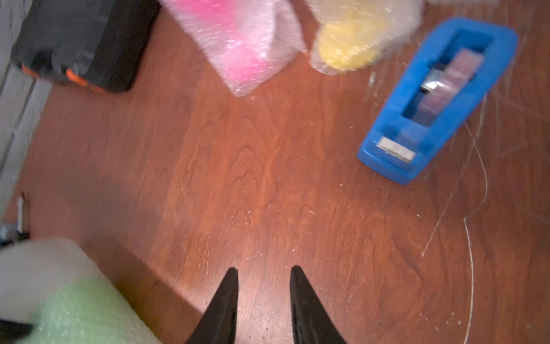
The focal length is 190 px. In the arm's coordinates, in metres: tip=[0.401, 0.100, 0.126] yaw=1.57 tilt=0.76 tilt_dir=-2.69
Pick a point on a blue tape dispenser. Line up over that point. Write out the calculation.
Blue tape dispenser: pixel (440, 98)
Where the gripper would land: (310, 244)
Error right in the image ≈ 0.107 m
Error up in the image ≈ 0.108 m
Image right, in the arm's axes = (cos(yaw), sin(yaw)) = (cos(1.57), sin(1.57)) = (0.001, 1.000)
Image up, in the arm's axes = (-sin(yaw), cos(yaw)) = (-1.000, 0.001)
Move = error right · image right + error up · image up = 0.107 · (0.001, 1.000) + 0.108 · (-1.000, 0.001) = (-0.108, 0.107) m
Goal = tip + move = (0.401, 0.100) + (-0.108, 0.107) = (0.293, 0.207) m
Distance to move = √((-0.108)² + 0.107²) = 0.152 m
Already lined up (within 0.02 m)? 0.152 ≥ 0.02, so no
